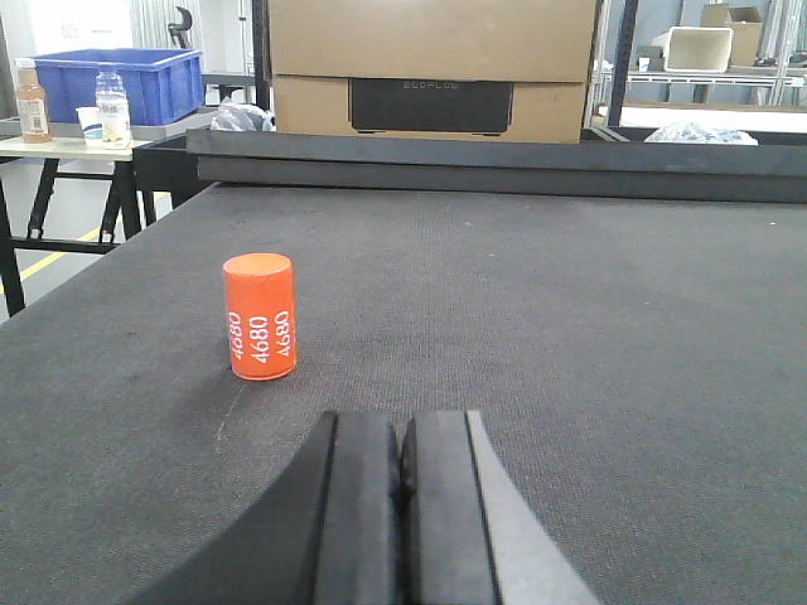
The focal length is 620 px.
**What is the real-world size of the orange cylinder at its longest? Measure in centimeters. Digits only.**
9.0

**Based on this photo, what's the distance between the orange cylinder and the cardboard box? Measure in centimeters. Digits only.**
61.2

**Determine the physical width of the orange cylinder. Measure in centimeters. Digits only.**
4.6

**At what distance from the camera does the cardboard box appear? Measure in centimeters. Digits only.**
90.7

